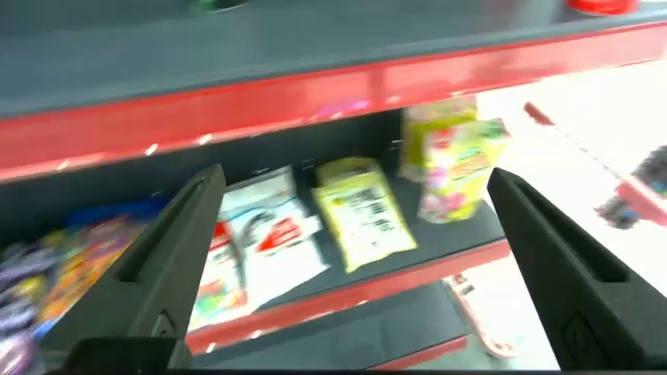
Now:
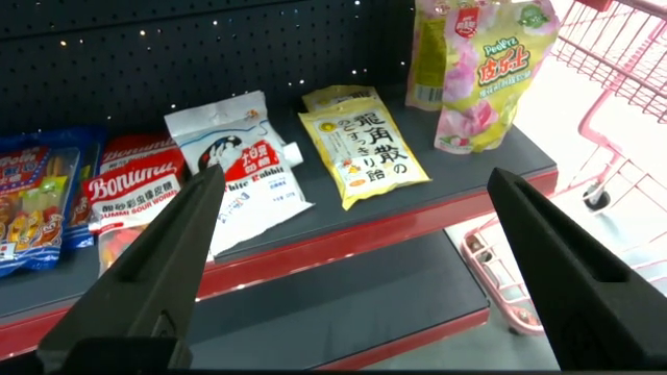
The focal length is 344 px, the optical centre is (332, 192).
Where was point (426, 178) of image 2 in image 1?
[415, 245]
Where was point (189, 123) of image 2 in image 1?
[234, 200]
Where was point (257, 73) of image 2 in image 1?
[284, 150]
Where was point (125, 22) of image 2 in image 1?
hidden
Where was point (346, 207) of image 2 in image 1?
[352, 270]
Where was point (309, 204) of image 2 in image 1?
[325, 267]
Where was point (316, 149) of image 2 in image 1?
[328, 218]
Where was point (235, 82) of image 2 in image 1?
[266, 158]
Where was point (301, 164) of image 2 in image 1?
[320, 231]
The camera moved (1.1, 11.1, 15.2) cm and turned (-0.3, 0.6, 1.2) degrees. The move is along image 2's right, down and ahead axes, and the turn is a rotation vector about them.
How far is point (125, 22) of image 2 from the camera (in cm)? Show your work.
Same point in image 1: hidden, so can't triangulate
Depth by eye ≈ 43.9 cm
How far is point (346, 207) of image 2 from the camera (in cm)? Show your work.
Same point in image 1: (352, 270)
Lens distortion: small
Without the rotation = (352, 270) rotated by (0.3, -0.6, -1.2) degrees = (350, 268)
Disparity in y = 268 − 207 = 61 px
Pixels from centre = 268 − 192 = 76 px
Depth = (focal length × move down − pixels from centre × move ahead) / disparity = (344 × 11.1 − 76 × 15.2) / 61 = (3818.4 − 1155.2) / 61 = 2663.2 / 61 = 43.7 cm
